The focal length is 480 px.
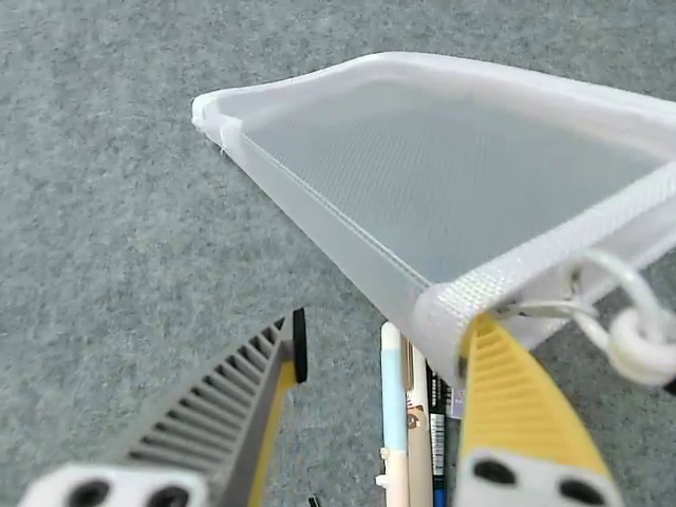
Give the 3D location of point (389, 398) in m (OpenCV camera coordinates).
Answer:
(0.031, 0.075, 0.239)

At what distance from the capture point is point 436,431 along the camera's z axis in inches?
9.29

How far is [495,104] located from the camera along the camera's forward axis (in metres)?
0.236

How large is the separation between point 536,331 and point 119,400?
20.2 centimetres

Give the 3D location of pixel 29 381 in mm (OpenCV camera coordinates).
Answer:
(-148, 66, 239)

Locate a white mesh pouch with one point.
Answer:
(444, 170)

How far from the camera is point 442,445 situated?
0.773 feet

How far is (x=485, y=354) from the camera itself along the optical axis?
10.2 cm

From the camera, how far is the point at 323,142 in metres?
0.233

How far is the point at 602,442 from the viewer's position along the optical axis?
24.7 cm

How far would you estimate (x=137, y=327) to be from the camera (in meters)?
0.250

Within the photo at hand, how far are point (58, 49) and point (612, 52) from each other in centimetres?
35.4

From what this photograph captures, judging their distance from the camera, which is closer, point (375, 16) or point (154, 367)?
point (154, 367)

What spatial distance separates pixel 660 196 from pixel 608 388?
16.9cm

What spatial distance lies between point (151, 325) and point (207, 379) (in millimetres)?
169

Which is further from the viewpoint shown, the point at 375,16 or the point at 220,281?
the point at 375,16

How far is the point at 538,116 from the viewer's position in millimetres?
220
